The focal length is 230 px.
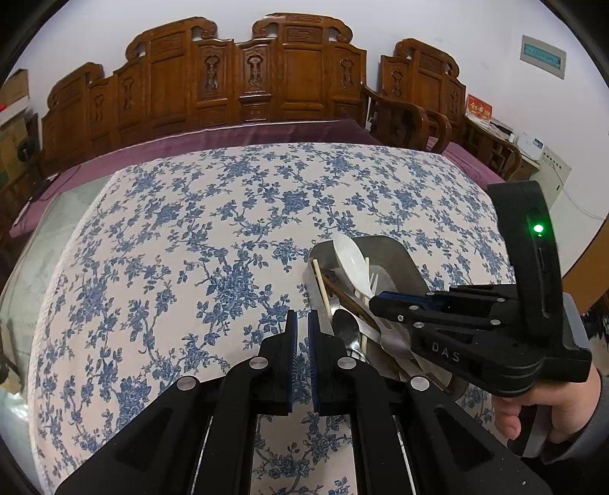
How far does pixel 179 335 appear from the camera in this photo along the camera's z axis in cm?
22.8

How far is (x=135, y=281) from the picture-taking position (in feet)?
0.876

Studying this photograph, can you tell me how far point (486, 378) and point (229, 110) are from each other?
1287mm

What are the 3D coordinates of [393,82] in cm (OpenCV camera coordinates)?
(52.5, -103.6, 100.9)

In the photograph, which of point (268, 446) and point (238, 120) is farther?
point (238, 120)

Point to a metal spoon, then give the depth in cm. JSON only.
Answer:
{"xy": [348, 331], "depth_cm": 21.3}

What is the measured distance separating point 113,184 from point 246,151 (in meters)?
0.365

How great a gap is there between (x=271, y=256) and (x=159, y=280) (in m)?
0.161

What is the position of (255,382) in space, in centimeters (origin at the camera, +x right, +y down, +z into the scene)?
(-1.7, 4.3, 7.2)

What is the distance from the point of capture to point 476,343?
8.7cm

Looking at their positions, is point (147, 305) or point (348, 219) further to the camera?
point (348, 219)

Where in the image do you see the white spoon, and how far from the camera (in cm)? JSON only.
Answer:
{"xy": [352, 263], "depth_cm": 24.5}

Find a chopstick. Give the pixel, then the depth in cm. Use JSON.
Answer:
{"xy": [322, 284], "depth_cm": 25.4}

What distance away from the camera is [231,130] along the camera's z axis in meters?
0.928

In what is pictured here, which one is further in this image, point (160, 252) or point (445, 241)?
point (445, 241)

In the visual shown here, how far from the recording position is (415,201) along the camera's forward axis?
43.9 cm

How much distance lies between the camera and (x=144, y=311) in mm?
240

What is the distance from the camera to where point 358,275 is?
0.243m

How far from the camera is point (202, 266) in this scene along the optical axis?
0.962ft
